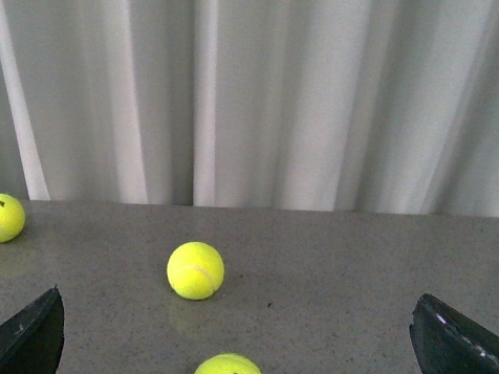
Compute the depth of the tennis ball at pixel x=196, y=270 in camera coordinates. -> The camera is 47.0 cm from the tennis ball at pixel x=196, y=270.
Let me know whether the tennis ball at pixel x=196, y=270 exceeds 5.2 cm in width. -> yep
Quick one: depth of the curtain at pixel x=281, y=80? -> Roughly 61.8 cm.
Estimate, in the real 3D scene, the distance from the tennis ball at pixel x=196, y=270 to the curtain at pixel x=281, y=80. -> approx 32.6 cm
